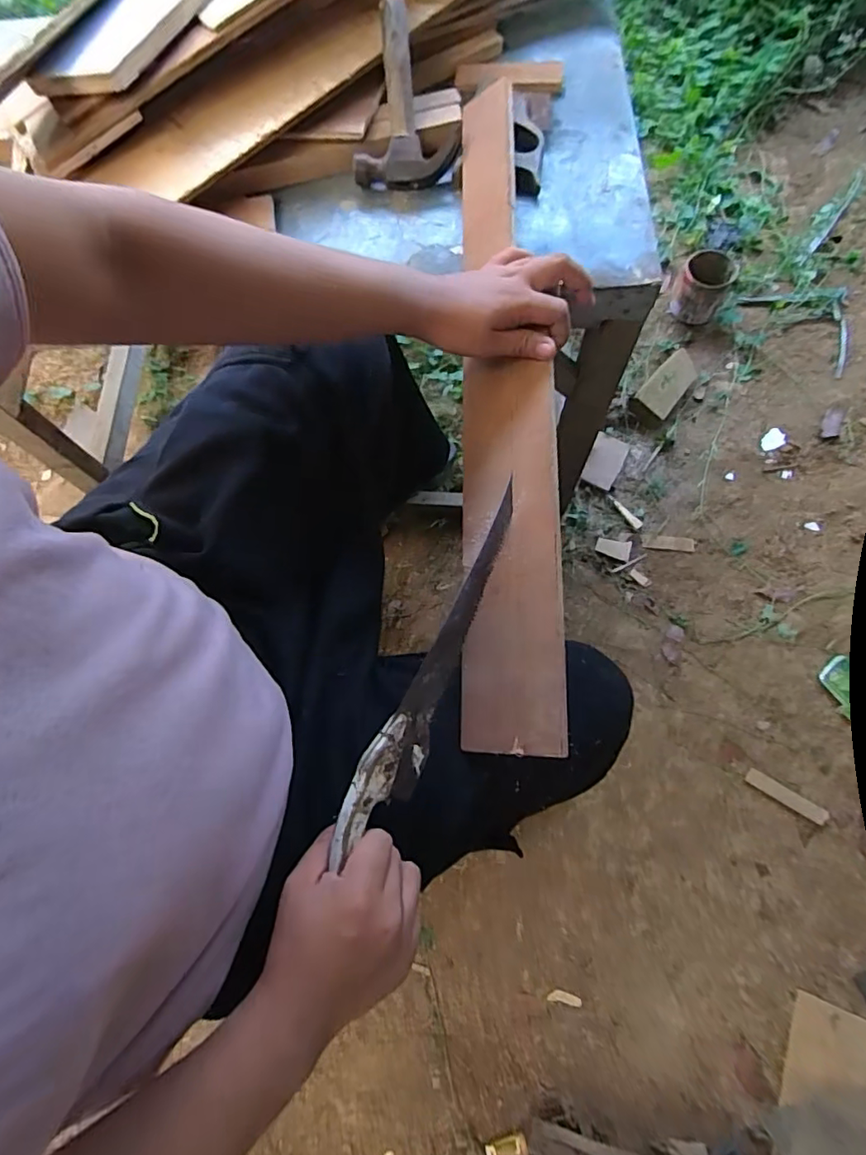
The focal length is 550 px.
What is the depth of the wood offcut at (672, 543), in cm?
111.8
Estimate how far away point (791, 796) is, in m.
0.944
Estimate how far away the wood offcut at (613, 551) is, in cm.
112.0
